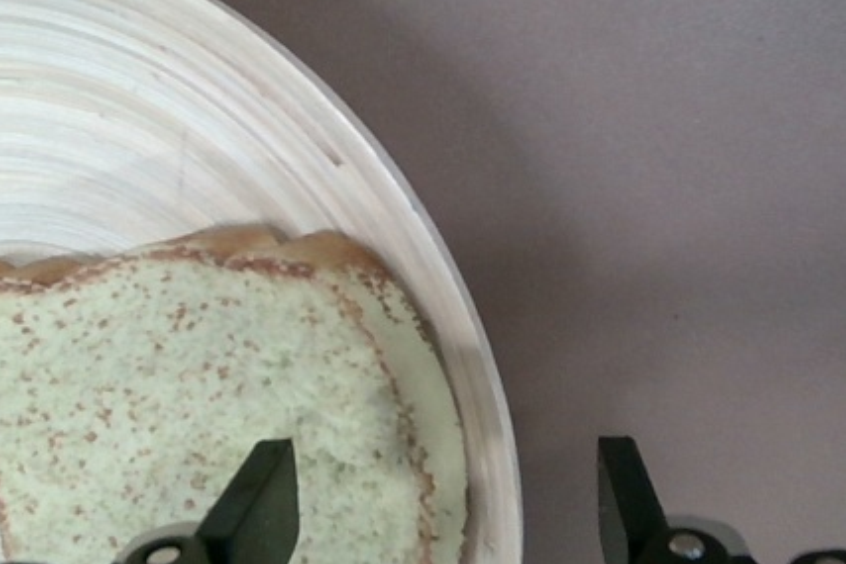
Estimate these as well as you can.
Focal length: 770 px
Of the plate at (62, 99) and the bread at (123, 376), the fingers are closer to the bread.
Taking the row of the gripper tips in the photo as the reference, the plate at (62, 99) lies above it.
